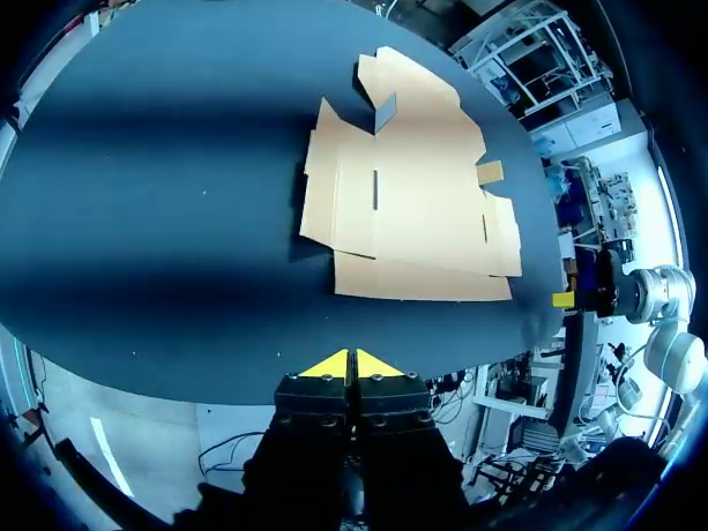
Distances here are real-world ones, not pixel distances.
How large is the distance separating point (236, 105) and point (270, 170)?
3.19 inches

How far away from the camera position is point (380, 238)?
0.728ft

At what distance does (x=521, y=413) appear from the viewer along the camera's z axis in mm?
1006

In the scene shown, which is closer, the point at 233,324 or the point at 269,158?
the point at 233,324

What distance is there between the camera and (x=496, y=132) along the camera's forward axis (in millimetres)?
421

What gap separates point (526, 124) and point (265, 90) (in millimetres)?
4199

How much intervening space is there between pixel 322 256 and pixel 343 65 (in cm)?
25.8

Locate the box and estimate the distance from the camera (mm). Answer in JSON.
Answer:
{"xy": [409, 200], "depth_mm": 247}

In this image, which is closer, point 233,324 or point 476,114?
point 233,324

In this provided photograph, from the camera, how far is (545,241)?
47.1cm

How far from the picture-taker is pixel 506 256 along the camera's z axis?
0.327 m

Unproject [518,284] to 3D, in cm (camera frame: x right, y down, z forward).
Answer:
(28.4, 3.4, 35.3)

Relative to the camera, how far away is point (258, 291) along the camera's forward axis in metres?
0.168

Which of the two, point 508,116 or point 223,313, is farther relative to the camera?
point 508,116

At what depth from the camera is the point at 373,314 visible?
21.1 centimetres

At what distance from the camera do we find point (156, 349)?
0.124 meters

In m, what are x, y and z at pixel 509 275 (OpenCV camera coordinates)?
(0.240, 0.016, 0.321)

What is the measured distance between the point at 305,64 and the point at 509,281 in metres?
0.427
